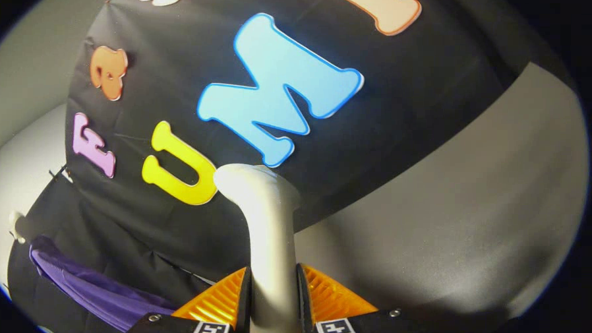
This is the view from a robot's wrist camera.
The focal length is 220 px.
Looking at this photo, what's the depth of the steamer at <268, 240>? Answer in a sentence.
Along the camera's viewing axis, the steamer at <268, 240> is 12.6cm out.

I'd like the distance from the camera to the black wall at <403, 94>. Answer in a sentence.
From the lens, the black wall at <403, 94> is about 40.7cm away.

Camera distance of the spot at <125, 170>? Tell me briefly.
The spot at <125, 170> lies at roughly 67.6cm from the camera.

At what distance from the camera does the spot at <221, 320> appear? Tell me briefly.
The depth at the spot at <221, 320> is 6.6cm.

Depth-wise, which is further back, the spot at <345, 255> or the spot at <276, 277>? Answer in a sentence.
As for the spot at <345, 255> and the spot at <276, 277>, the farther away is the spot at <345, 255>.

